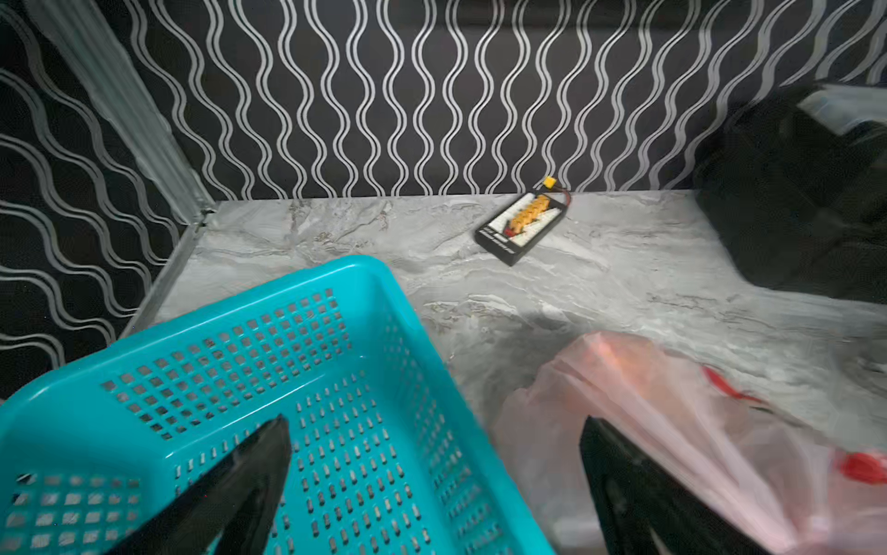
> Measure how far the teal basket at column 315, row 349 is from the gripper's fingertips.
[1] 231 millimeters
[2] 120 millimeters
[1] 231 millimeters
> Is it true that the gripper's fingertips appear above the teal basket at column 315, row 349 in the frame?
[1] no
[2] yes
[1] no
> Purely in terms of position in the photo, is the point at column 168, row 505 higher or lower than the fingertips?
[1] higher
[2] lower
[2] lower
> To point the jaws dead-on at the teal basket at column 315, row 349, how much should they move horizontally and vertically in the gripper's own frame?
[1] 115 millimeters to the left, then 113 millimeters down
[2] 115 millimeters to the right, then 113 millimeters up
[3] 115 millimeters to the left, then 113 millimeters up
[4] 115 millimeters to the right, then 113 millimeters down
[1] 115 millimeters to the left, then 113 millimeters down
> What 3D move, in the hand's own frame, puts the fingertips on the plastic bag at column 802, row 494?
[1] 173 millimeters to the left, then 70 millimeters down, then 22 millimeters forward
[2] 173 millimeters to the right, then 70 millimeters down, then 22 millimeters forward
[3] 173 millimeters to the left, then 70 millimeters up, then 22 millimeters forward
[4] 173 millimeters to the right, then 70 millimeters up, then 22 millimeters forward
[2] 173 millimeters to the right, then 70 millimeters down, then 22 millimeters forward
